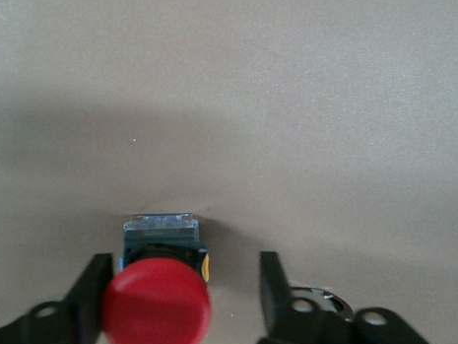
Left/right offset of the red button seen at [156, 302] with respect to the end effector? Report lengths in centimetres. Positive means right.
-1.0
